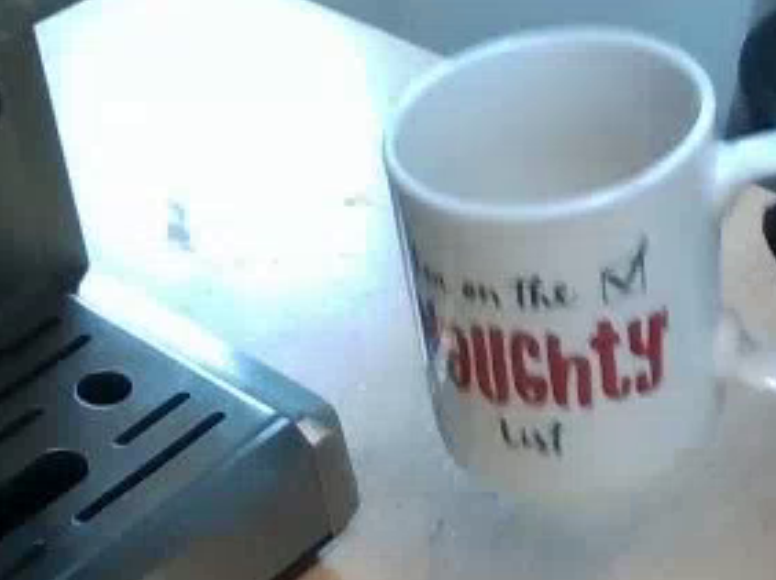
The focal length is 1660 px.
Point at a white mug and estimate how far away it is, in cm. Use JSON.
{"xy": [559, 171], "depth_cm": 45.3}
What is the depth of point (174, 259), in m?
0.70
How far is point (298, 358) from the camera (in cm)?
65.1
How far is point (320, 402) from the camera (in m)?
0.55
